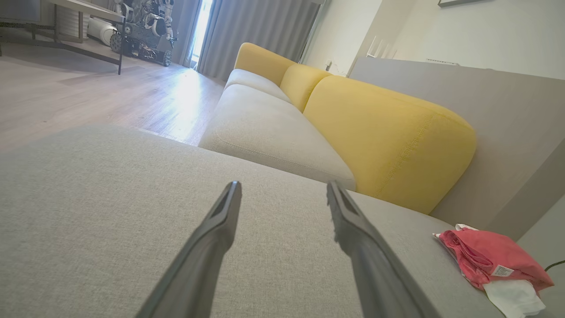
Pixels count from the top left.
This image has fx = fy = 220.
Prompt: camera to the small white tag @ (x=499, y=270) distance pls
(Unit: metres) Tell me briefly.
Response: Roughly 0.37 metres from the viewpoint.

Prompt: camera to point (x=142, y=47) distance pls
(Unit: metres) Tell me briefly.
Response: Roughly 2.62 metres from the viewpoint.

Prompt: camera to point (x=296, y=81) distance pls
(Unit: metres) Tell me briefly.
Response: Roughly 2.08 metres from the viewpoint.

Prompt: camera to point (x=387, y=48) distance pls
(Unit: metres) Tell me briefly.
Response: Roughly 1.79 metres from the viewpoint.

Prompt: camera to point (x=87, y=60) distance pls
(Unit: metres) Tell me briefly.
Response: Roughly 1.82 metres from the viewpoint.

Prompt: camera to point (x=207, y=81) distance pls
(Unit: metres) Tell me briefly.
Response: Roughly 2.92 metres from the viewpoint.

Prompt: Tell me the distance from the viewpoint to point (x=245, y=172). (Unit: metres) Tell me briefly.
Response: Estimated at 0.44 metres.

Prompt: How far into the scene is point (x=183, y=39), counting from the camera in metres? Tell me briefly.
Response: Close to 3.12 metres.

